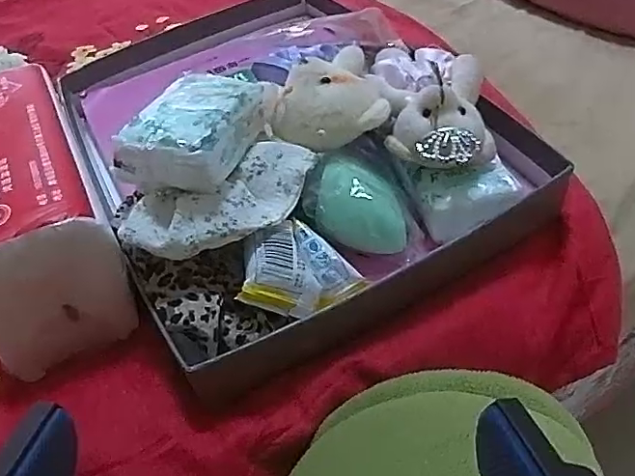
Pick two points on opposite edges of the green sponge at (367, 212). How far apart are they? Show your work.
Real size ~ 5.4 cm
Opposite edges: (313, 182), (409, 235)
Size in the image = sqrt((409 - 313)**2 + (235 - 182)**2) = 110 px
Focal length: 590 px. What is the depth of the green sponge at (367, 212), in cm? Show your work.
Depth = focal length * real size / size in the image = 590 * 5.4 / 110 = 29.0 cm
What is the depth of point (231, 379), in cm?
25.1
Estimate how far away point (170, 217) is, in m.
0.257
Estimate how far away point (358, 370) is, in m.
0.261
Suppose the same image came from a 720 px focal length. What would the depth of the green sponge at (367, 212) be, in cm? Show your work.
Depth = focal length * real size / size in the image = 720 * 5.4 / 110 = 35.3 cm
